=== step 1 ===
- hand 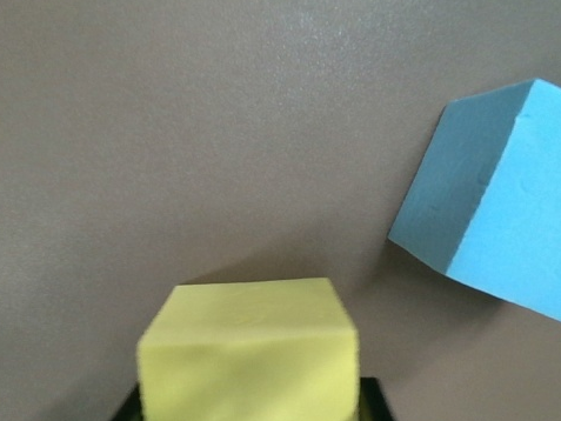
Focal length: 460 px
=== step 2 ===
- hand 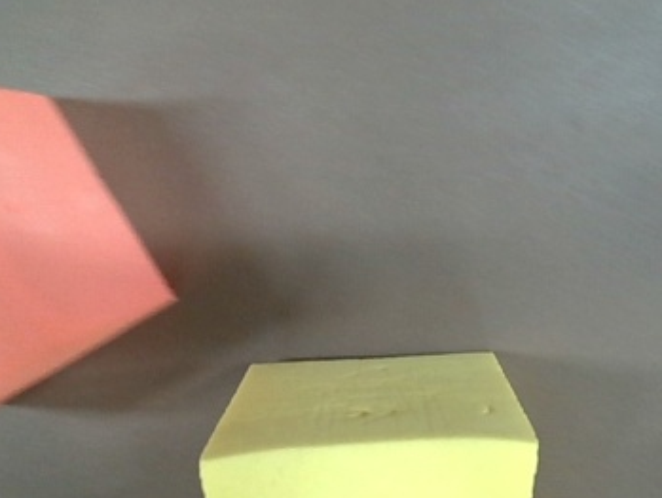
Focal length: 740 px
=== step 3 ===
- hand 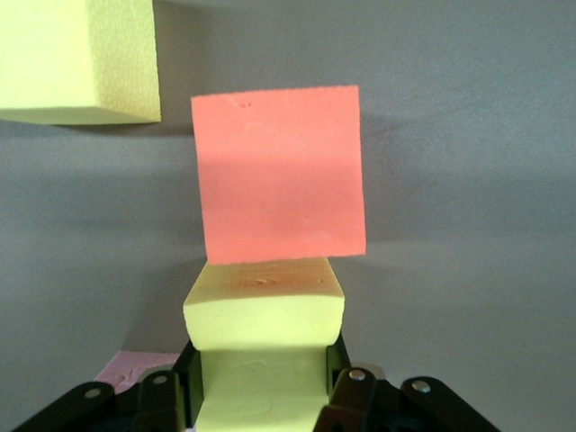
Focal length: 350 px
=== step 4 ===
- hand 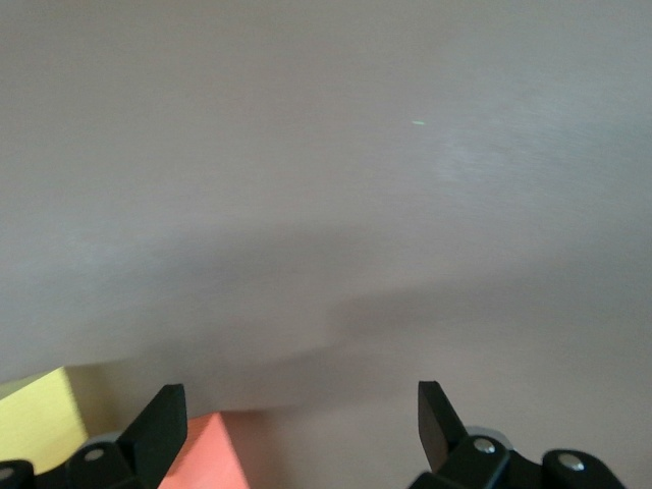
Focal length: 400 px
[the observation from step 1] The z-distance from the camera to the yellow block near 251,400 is 0.13 m.
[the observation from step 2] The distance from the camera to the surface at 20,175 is 0.18 m.
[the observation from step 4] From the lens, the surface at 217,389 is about 0.25 m away.
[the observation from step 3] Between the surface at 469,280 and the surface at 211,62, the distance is 0.18 m.
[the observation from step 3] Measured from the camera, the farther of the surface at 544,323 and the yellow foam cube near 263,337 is the surface at 544,323.
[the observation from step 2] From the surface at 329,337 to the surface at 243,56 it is 0.08 m.
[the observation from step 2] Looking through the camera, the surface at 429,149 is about 0.19 m away.
